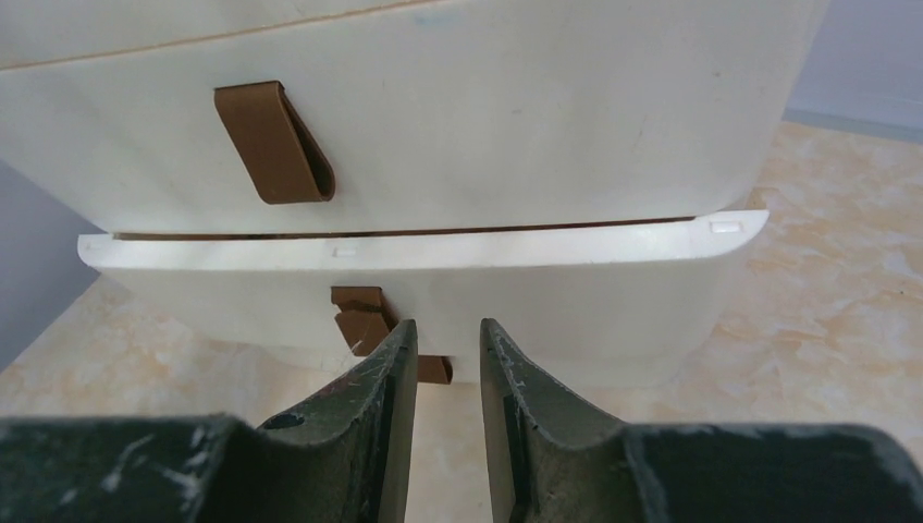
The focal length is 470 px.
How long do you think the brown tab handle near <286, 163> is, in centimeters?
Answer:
4
